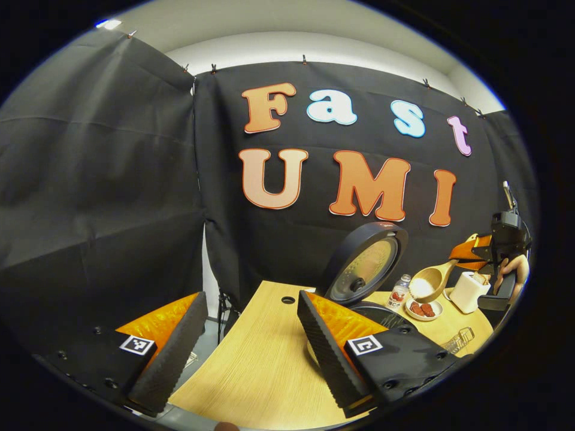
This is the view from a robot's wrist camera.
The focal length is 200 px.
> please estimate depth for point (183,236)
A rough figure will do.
749 millimetres
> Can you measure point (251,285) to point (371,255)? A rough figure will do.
863 millimetres
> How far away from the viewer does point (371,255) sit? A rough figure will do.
393 millimetres
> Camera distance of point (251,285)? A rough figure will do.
1060 millimetres
